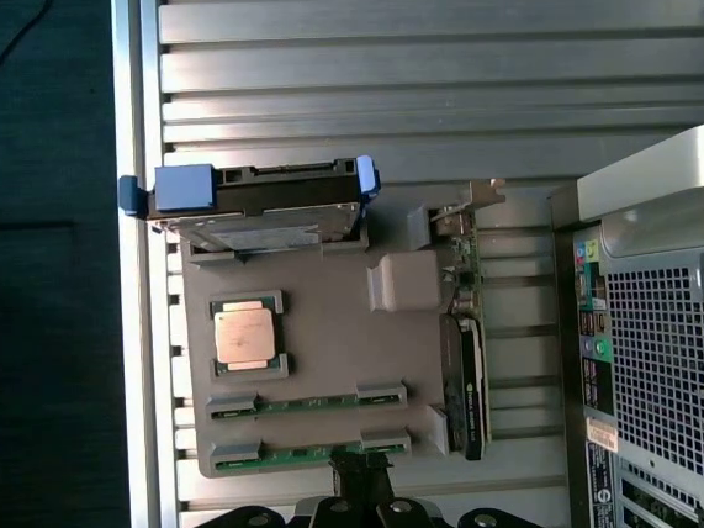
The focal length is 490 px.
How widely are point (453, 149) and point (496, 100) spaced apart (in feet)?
0.181

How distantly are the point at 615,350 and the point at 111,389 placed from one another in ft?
3.815

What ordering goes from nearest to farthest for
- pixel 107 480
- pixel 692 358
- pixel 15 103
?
pixel 692 358, pixel 107 480, pixel 15 103

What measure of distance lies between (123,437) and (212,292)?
0.992 m

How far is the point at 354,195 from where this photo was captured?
22.9 cm

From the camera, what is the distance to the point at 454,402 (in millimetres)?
322

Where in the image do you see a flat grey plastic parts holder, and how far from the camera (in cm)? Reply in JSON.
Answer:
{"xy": [312, 352], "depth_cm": 36.8}

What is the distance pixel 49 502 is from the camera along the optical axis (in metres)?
1.133

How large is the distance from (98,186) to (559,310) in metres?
1.185

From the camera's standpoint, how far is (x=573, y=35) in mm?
410

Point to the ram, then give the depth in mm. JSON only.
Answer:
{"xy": [312, 452], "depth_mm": 351}

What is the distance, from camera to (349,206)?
0.770 ft

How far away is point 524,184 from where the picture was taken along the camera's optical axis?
0.398m

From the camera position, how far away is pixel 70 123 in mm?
1227

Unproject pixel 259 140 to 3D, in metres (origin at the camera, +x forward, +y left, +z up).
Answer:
(0.389, 0.074, 0.099)

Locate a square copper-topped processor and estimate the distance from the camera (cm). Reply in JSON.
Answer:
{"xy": [249, 338], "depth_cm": 35.3}

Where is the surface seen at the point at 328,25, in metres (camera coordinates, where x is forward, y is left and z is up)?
(0.399, 0.019, 0.194)

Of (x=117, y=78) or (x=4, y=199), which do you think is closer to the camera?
(x=117, y=78)

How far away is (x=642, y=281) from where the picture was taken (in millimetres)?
298
